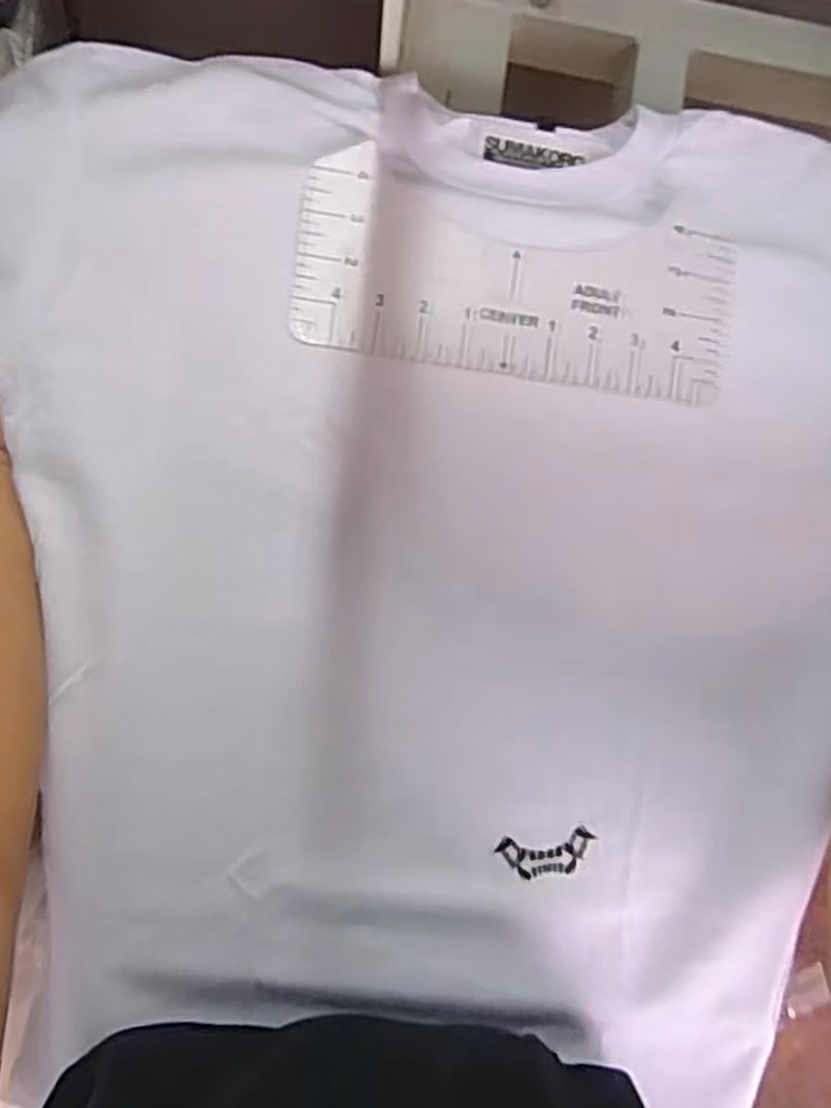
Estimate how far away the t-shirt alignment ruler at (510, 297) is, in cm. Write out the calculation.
Endpoints: (296, 238), (730, 308)
Real span ≈ 25.6 cm
Span in the image = √((730 − 296)² + (308 − 238)²) = 440 px
Focal length ≈ 810 px
Distance from the camera = focal length × real span ÷ span in the image = 810 × 25.6 ÷ 440 = 47.1 cm
